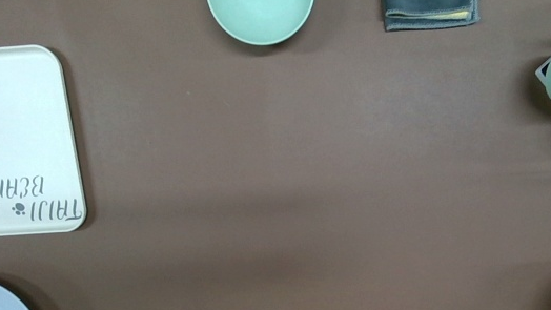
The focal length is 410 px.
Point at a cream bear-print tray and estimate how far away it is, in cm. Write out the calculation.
Position in the image: (34, 183)
Edge pixels: (36, 45), (36, 232)
Size in pixels = 232 - 45 = 187 px
Real size ~ 27.1 cm
Distance = focal length * real size / size in pixels = 410 * 27.1 / 187 = 59.4 cm
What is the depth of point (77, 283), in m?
0.628
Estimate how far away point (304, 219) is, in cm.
59.7
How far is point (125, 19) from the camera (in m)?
0.559
